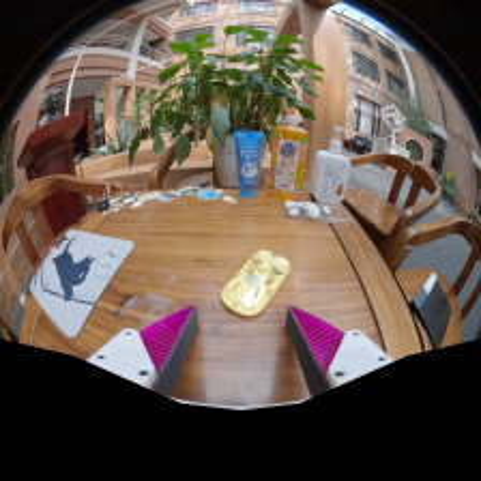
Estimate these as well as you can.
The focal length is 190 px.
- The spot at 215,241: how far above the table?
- approximately 0.000 m
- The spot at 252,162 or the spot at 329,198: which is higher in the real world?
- the spot at 252,162
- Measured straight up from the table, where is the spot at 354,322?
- approximately 0.000 m
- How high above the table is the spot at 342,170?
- approximately 0.098 m
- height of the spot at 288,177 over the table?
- approximately 0.061 m
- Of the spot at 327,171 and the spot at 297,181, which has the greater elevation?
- the spot at 327,171
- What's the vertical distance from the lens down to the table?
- approximately 0.190 m
